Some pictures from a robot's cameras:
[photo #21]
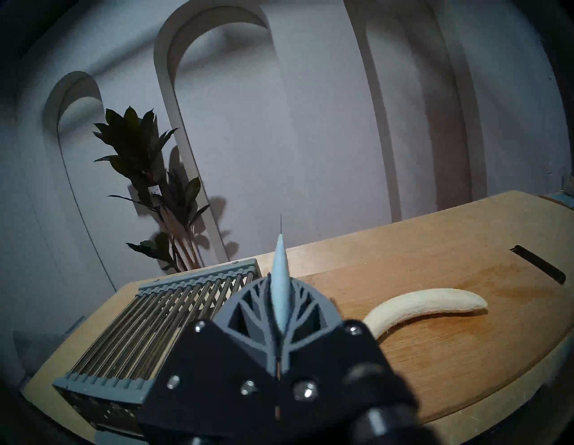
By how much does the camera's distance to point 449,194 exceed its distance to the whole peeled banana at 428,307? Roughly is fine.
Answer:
137cm
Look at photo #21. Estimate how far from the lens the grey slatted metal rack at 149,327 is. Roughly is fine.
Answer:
26cm
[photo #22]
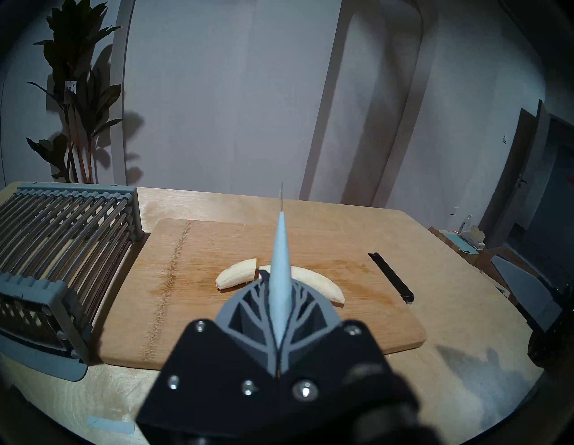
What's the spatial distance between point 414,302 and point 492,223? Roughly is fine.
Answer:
333cm
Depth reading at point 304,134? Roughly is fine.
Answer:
144cm
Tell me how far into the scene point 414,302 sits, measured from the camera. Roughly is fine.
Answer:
33cm
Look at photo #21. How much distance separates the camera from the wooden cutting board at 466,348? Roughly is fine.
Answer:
17cm
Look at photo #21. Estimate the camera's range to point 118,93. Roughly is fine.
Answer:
130cm
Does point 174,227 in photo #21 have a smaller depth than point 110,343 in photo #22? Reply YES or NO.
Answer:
NO
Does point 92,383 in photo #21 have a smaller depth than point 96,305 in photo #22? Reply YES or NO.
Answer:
YES
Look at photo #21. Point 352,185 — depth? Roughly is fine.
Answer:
145cm
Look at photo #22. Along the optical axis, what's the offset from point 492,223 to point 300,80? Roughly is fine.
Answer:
-115cm
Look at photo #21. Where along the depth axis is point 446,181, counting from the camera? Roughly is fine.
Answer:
157cm
